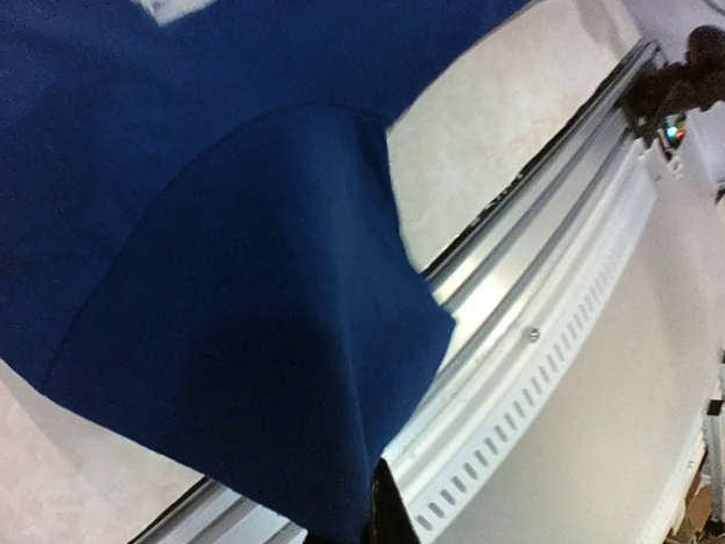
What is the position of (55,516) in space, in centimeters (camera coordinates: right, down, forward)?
(-14.9, 12.0, 12.9)

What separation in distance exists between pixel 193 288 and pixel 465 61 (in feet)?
0.78

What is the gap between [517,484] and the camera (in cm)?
24.4

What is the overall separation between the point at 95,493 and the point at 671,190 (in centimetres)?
61.7

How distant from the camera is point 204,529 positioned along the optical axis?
0.524ft

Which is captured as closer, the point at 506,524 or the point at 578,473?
the point at 506,524

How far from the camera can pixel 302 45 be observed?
0.19 meters

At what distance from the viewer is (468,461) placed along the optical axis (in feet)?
0.74

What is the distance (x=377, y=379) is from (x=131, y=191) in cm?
14.4

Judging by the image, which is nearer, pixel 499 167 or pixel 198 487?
pixel 198 487

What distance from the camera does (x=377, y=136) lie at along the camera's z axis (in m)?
0.22

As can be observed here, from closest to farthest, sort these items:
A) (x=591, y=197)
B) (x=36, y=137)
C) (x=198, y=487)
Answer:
(x=36, y=137), (x=198, y=487), (x=591, y=197)

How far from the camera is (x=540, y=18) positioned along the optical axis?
309 mm

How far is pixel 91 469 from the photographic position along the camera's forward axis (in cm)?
14.1

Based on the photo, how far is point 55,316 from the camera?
13.5cm

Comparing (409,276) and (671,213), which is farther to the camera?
(671,213)

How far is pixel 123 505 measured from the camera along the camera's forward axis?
0.14 meters

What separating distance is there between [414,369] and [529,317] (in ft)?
0.33

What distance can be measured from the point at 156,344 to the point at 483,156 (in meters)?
0.22

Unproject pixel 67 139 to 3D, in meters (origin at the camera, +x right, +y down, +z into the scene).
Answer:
(-0.131, -0.058, 0.137)

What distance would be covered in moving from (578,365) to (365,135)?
23.5cm

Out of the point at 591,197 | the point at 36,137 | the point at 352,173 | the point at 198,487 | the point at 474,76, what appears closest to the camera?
the point at 36,137

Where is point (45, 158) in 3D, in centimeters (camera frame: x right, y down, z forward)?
(-14.0, -5.0, 13.2)
